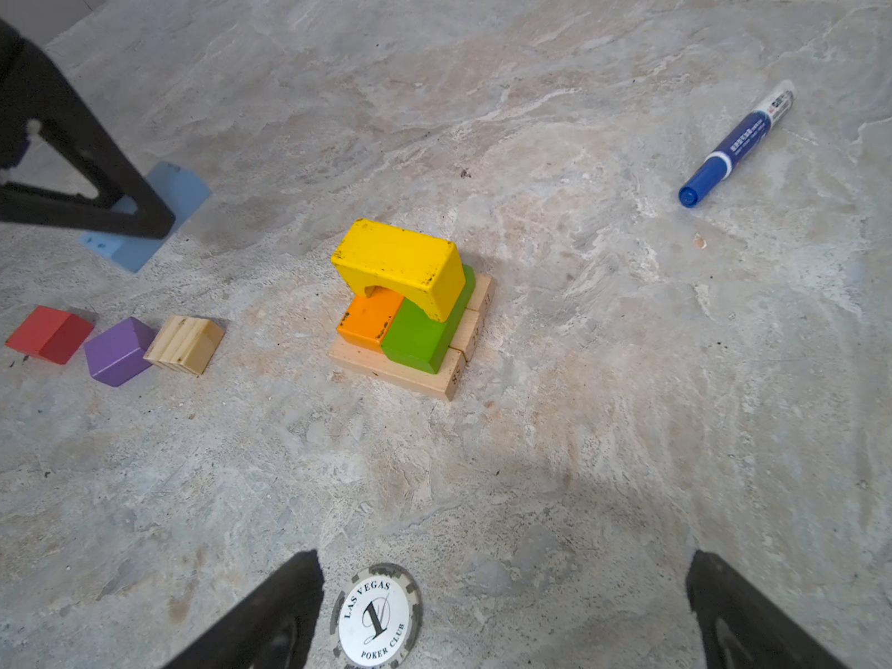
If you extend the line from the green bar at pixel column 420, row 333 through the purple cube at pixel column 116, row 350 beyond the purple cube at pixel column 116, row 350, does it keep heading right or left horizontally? left
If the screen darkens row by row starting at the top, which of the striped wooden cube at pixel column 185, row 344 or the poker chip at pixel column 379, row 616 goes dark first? the striped wooden cube
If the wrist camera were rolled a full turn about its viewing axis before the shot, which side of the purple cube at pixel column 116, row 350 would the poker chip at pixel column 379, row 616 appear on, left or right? right
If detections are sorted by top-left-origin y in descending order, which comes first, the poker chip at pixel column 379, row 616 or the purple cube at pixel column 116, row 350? the poker chip
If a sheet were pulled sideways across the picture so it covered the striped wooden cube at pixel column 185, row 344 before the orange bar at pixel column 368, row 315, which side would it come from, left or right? left
